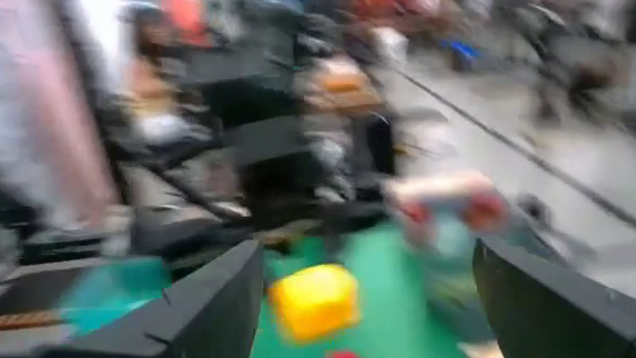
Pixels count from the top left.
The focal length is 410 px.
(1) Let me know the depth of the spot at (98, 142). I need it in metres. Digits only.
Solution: 0.811
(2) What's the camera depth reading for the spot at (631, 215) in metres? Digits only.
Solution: 2.356
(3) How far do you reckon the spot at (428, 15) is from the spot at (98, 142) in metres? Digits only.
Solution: 4.377
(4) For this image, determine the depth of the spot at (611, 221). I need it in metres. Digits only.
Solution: 2.349
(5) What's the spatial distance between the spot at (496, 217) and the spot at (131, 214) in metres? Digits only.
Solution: 0.737
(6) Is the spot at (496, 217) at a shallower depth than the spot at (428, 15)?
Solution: yep
